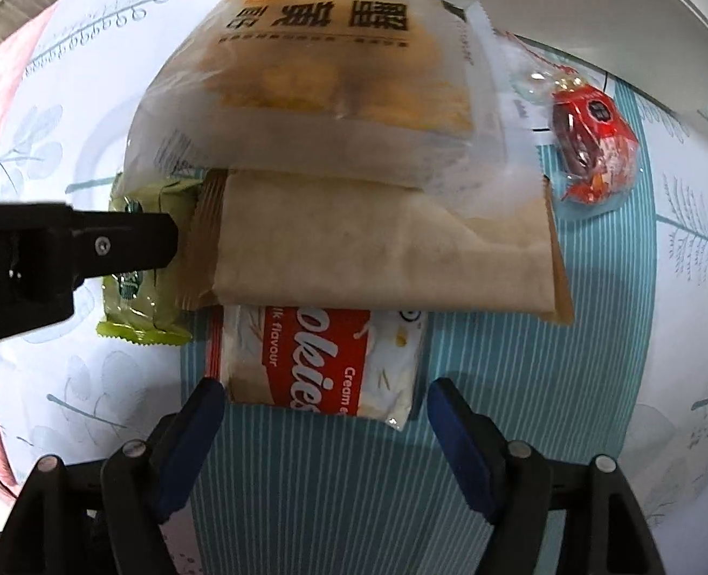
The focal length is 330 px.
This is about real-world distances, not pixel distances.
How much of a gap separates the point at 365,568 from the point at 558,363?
0.147 m

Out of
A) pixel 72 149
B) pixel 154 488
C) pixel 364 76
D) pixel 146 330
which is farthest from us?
pixel 72 149

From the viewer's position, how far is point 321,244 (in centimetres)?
8.8

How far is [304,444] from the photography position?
13.1cm

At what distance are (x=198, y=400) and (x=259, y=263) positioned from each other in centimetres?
4.9

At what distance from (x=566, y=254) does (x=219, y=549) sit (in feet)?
0.778

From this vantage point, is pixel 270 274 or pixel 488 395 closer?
pixel 270 274

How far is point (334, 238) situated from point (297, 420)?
8.3 centimetres

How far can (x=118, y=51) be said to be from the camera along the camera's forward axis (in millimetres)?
123

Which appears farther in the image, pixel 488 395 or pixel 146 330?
pixel 488 395

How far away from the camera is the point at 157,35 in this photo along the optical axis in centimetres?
12.3

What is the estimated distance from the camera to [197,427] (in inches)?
3.31

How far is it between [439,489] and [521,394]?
0.058 meters

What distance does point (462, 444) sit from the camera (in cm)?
8.6

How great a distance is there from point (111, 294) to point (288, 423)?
3.55 inches

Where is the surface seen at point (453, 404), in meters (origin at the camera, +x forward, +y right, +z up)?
(0.100, 0.033, -0.038)

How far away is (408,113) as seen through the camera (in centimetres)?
7.8

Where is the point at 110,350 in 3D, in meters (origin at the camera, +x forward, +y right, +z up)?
(0.129, -0.120, -0.031)

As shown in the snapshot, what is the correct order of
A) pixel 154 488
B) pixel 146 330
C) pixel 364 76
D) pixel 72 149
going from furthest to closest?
pixel 72 149 → pixel 146 330 → pixel 364 76 → pixel 154 488

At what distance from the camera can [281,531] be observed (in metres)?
0.133

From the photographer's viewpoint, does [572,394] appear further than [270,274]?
Yes

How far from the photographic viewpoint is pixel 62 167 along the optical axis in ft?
0.412

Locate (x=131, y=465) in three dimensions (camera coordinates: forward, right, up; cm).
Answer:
(5.7, -5.2, -4.3)
